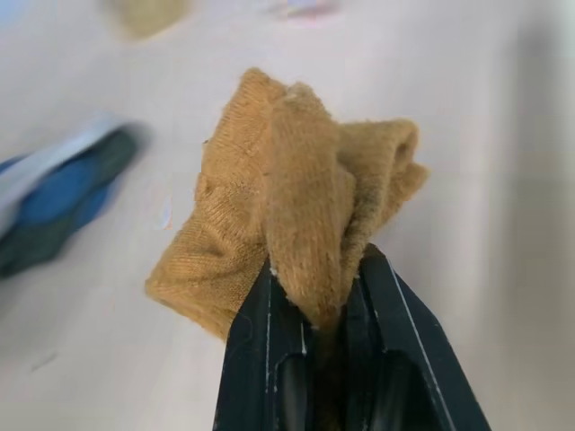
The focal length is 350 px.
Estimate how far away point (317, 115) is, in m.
0.070
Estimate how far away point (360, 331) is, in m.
0.061
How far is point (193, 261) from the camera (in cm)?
10.7
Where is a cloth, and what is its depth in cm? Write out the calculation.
Position in the image: (70, 197)
Opposite edges: (41, 181), (84, 224)
Size in pixels = sqrt((84 - 41)**2 + (224 - 181)**2) = 61 px
Physical size ~ 5.5 cm
Distance = focal length * physical size / size in pixels = 350 * 5.5 / 61 = 31.6 cm
